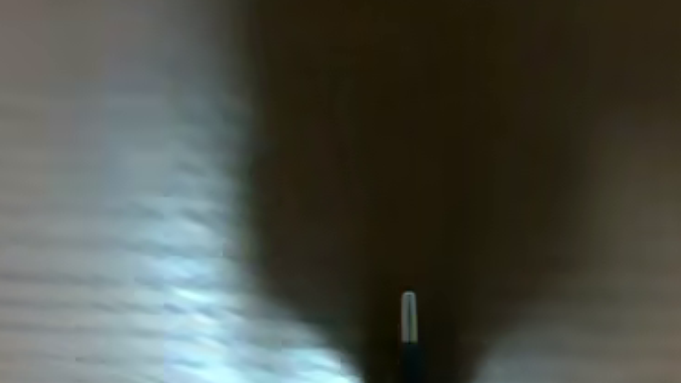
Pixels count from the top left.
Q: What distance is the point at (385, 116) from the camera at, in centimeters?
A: 8.3
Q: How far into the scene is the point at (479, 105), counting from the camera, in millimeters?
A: 82
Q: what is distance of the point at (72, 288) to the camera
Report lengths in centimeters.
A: 9.5
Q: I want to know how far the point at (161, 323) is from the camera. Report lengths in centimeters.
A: 9.6
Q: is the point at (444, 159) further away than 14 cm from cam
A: No
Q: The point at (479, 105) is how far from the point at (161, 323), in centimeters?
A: 5.9
